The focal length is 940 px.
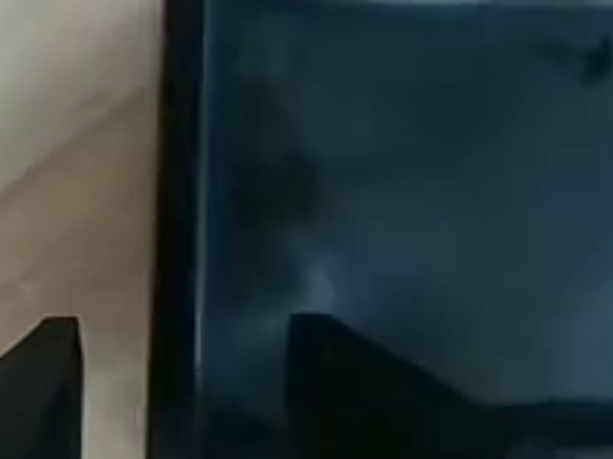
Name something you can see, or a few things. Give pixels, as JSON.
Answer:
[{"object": "end wall", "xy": [172, 100]}]

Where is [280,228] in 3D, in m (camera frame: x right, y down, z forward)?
(-0.005, 0.000, 0.153)

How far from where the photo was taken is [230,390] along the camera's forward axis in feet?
0.516

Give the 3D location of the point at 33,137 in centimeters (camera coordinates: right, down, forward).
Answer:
(-4.1, -1.4, 13.7)

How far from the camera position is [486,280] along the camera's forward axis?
168mm

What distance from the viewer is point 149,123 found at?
14.2cm

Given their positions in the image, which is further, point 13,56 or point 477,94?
point 477,94

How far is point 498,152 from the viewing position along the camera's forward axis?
16.3 centimetres

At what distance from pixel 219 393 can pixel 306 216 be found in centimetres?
3.3

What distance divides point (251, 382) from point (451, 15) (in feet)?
0.218

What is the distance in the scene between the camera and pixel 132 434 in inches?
6.11

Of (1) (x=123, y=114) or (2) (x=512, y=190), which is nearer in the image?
(1) (x=123, y=114)

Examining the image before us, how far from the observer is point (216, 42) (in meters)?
0.142

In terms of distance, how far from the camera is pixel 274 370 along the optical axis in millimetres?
159

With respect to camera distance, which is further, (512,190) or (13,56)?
(512,190)

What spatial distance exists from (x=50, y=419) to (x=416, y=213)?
0.094m

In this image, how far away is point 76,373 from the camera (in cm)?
9.3

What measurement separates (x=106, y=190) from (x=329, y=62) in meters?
0.040
